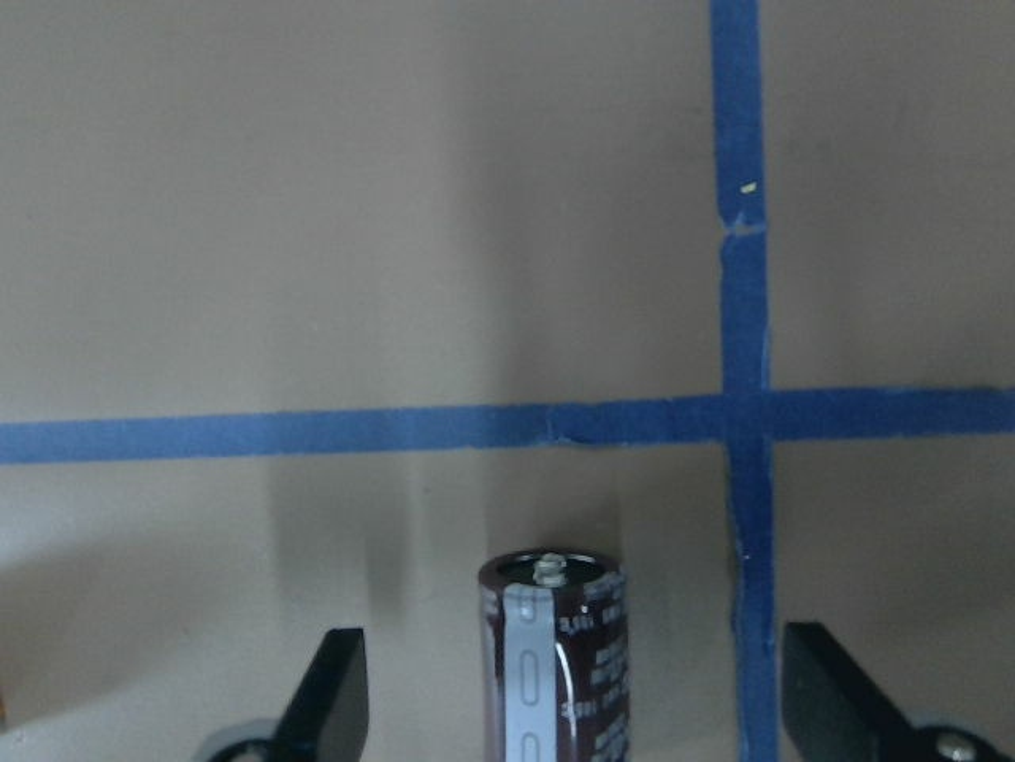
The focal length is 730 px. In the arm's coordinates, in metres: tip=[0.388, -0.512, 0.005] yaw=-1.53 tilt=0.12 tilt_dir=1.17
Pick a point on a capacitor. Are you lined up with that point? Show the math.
Capacitor: at (552, 658)
Where the gripper would land: (568, 647)
Offset right in the picture ≈ -0.002 m
Offset up in the picture ≈ 0.009 m
Picture right, in the arm's axes = (cos(yaw), sin(yaw)) = (cos(-1.53), sin(-1.53)) = (0.041, -0.999)
Picture up, in the arm's axes = (-sin(yaw), cos(yaw)) = (0.999, 0.041)
Move = offset right × picture right + offset up × picture up = -0.002 × (0.041, -0.999) + 0.009 × (0.999, 0.041) = (0.009, 0.002) m
Goal = tip + move = (0.388, -0.512) + (0.009, 0.002) = (0.397, -0.510) m
Length of the move = √(0.009² + 0.002²) = 0.009 m
Lined up (within 0.02 m)? 0.009 < 0.02, so yes
